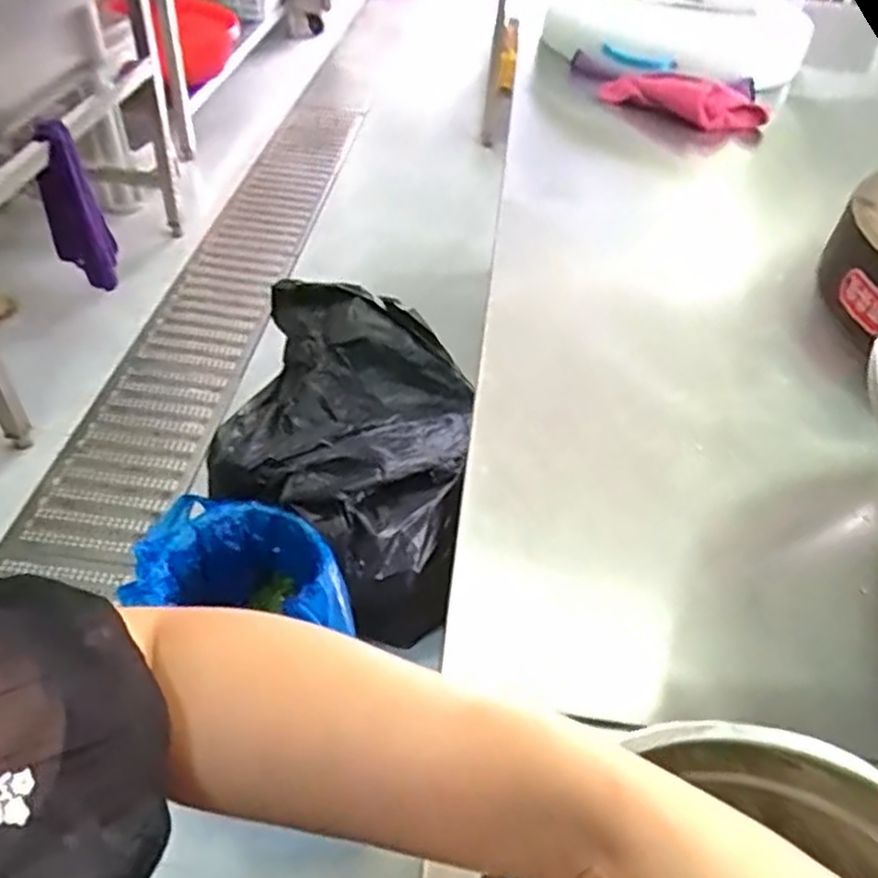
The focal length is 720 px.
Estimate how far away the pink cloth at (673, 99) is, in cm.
107.8
